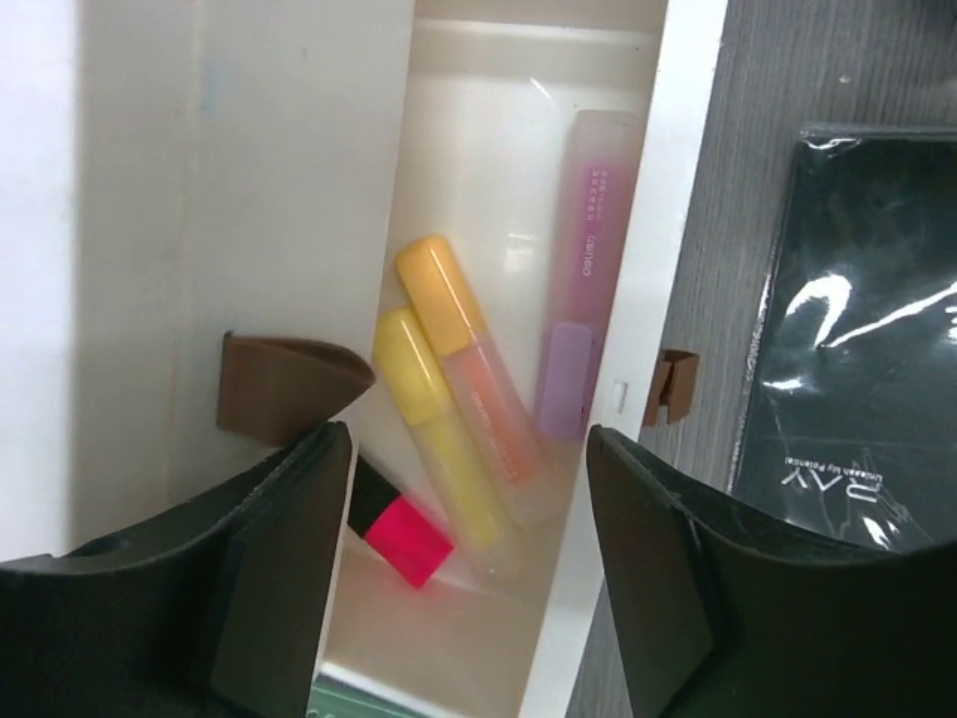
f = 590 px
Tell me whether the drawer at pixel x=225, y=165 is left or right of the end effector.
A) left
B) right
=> A
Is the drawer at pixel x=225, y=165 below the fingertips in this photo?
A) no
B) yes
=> A
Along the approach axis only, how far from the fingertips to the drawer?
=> 0.013 meters
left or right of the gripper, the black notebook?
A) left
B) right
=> B
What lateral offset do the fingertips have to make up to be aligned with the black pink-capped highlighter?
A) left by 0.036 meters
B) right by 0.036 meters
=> A
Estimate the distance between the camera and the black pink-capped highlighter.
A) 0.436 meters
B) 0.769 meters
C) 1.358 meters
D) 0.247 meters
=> D
